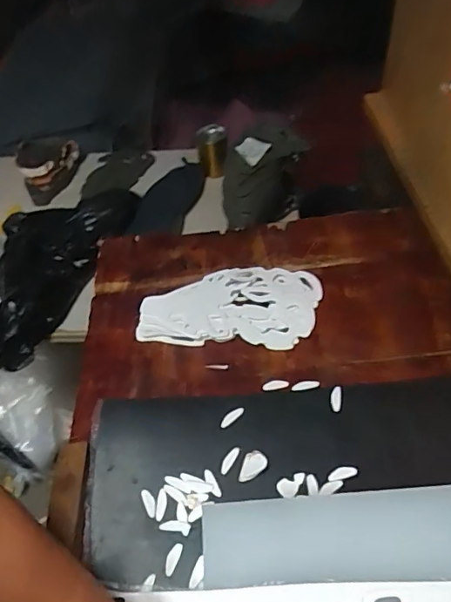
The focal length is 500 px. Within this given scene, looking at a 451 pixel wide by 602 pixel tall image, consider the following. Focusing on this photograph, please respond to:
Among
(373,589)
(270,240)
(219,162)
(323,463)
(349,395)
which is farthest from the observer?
(219,162)

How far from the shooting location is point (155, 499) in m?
0.516

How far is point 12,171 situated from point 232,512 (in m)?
0.951

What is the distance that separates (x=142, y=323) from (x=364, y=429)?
0.313 meters

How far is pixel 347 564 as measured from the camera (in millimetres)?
445

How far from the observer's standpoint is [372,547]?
44.5 cm

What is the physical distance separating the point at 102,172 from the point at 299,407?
0.860 m

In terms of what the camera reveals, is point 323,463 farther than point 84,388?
No

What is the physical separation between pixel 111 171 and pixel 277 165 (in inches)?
19.23

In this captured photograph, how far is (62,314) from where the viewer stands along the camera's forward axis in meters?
0.877

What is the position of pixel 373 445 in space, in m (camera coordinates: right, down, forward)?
(0.157, 0.153, 0.523)

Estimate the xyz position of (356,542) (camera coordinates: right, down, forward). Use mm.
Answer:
(120, 220, 450)

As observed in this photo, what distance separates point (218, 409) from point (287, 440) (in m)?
0.088

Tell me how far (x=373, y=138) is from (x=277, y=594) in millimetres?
797

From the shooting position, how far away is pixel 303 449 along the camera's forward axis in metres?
0.530

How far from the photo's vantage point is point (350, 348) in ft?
2.020

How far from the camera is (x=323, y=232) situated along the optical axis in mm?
758

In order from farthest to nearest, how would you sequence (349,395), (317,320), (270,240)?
1. (270,240)
2. (317,320)
3. (349,395)

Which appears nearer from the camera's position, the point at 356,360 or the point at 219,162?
the point at 356,360

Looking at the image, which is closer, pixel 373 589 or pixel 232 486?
pixel 373 589

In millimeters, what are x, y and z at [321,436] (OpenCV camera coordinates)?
(106, 148, 543)

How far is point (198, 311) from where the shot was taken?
668 mm

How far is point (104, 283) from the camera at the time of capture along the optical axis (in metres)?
0.750
